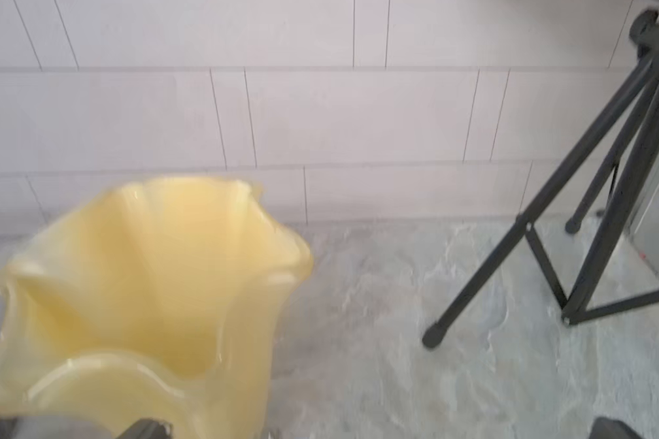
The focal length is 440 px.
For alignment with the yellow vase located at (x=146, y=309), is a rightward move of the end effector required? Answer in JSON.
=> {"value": false}
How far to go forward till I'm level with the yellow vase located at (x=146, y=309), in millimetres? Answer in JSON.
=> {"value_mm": 146}
